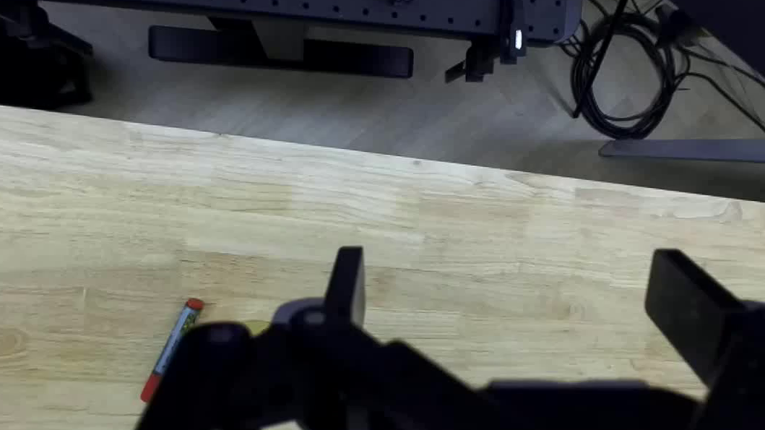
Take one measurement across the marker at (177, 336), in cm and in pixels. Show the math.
Actual size ≈ 13.6 cm
Edges: (143, 400), (197, 299)
Apparent size = √((197 - 143)² + (400 - 299)²) = 115 px
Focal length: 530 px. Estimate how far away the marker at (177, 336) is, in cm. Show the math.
Depth = focal length · actual size / apparent size = 530 · 13.6 / 115 = 62.7 cm
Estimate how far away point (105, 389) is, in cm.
61.1
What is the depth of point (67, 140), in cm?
57.6
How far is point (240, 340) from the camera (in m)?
0.106
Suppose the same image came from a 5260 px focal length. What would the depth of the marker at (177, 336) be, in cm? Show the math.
Depth = focal length · actual size / apparent size = 5260 · 13.6 / 115 = 622.1 cm
